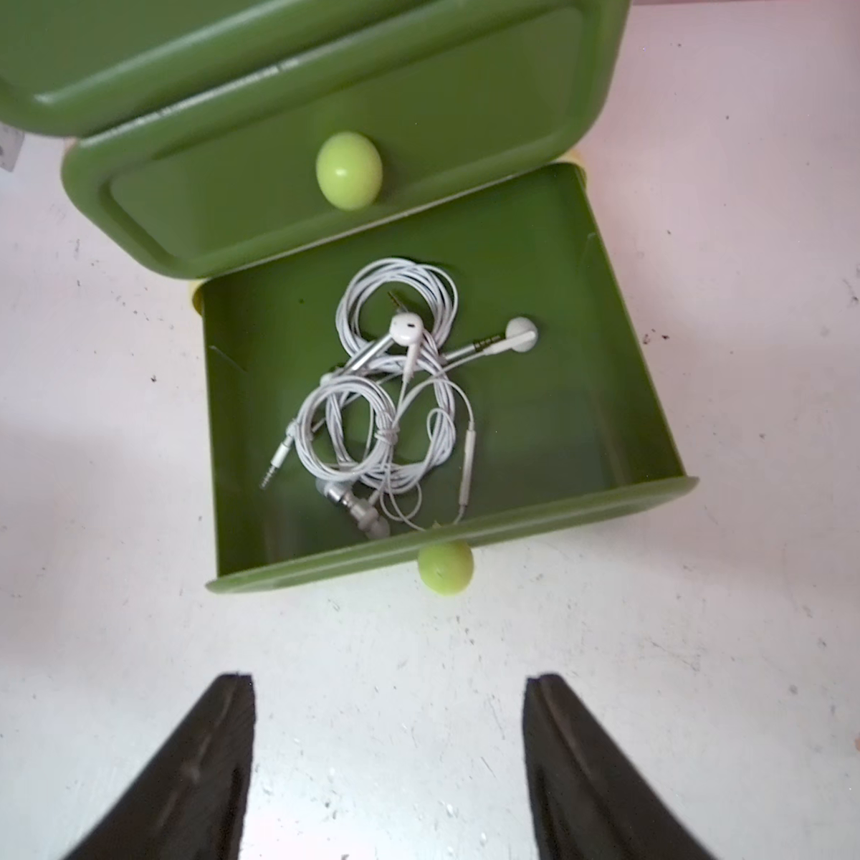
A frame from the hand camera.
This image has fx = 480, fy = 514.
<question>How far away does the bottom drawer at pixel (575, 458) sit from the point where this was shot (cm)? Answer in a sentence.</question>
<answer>From the viewpoint of this photo, the bottom drawer at pixel (575, 458) is 24.3 cm away.</answer>
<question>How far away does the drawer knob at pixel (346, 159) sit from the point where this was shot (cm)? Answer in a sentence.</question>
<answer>From the viewpoint of this photo, the drawer knob at pixel (346, 159) is 17.1 cm away.</answer>
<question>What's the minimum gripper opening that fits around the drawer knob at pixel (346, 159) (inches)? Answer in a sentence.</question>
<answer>Measured across, the drawer knob at pixel (346, 159) comes to 0.9 in.</answer>
